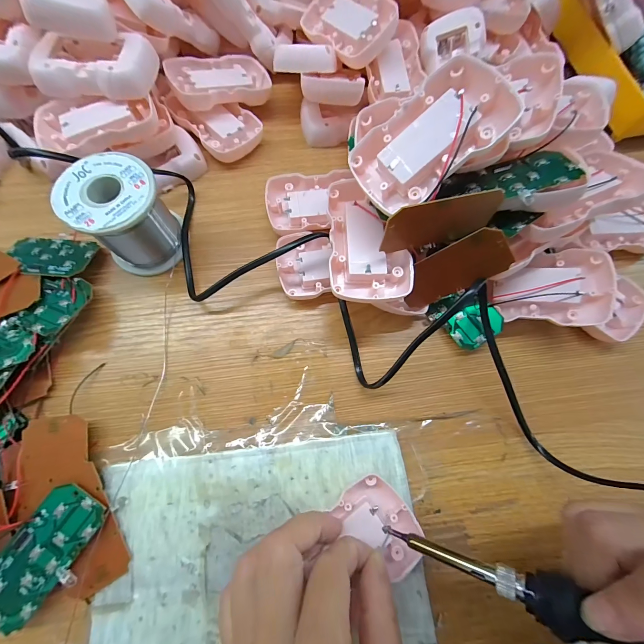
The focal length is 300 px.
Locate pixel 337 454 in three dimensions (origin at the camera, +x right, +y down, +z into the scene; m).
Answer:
(0.010, 0.091, 0.208)

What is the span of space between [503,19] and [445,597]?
18.83 inches

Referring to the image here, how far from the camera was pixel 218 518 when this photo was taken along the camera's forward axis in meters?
0.19

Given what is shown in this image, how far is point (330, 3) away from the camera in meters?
0.28

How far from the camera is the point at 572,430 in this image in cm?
22.4

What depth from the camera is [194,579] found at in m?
0.18

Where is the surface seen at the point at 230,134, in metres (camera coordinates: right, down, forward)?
(-0.082, -0.169, 0.271)

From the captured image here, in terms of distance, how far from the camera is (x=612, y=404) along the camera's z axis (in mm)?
230

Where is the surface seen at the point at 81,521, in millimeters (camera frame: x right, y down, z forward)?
(-147, 123, 185)

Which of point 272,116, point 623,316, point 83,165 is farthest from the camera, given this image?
point 272,116

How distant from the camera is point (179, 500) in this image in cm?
19.6

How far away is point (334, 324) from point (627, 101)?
33.7cm

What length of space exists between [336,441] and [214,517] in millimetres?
92

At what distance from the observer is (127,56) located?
0.22 metres

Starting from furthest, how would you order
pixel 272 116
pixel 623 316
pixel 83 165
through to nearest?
pixel 272 116 > pixel 623 316 > pixel 83 165

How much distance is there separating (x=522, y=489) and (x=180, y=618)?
23.5 cm

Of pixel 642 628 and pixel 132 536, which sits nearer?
pixel 642 628

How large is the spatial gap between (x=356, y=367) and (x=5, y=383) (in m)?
0.24

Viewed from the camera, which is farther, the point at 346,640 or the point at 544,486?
the point at 544,486

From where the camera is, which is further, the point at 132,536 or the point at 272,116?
the point at 272,116

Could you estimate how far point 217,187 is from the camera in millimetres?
275

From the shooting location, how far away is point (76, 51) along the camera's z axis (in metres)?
0.24

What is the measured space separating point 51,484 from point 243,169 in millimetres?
279
